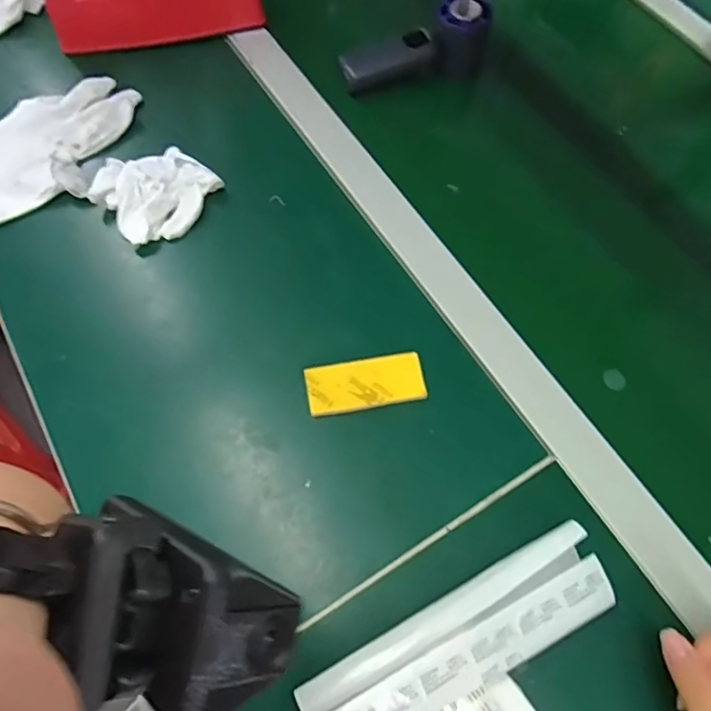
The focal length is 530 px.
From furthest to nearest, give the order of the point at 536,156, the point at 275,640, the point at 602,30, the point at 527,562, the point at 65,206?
the point at 602,30, the point at 536,156, the point at 65,206, the point at 527,562, the point at 275,640

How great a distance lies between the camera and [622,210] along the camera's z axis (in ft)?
1.784

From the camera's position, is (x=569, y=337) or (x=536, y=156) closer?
(x=536, y=156)

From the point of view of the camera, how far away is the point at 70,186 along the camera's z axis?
45.8 centimetres

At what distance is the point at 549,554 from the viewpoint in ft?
1.076

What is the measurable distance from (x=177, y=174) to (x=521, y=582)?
0.420 m

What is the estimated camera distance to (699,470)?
531mm

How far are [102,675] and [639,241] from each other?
0.582m

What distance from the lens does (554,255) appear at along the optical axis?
0.588m

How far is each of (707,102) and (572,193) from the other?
0.216 metres

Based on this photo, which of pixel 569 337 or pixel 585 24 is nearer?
pixel 569 337

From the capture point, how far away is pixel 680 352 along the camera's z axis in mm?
548

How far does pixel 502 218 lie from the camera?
0.586 m

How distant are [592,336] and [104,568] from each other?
23.35 inches

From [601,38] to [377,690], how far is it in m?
0.800

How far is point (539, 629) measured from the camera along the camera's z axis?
0.315 meters

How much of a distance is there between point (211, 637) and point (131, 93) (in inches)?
21.22

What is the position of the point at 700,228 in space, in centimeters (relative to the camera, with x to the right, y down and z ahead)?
(33.0, -12.1, 50.5)

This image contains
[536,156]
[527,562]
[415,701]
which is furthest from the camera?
[536,156]

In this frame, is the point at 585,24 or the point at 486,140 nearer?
the point at 486,140

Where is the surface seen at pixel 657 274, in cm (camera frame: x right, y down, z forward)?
(31.0, -8.3, 54.2)

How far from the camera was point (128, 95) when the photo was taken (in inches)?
19.97

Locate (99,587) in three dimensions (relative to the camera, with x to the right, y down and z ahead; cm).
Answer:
(-5.3, 4.8, 10.9)
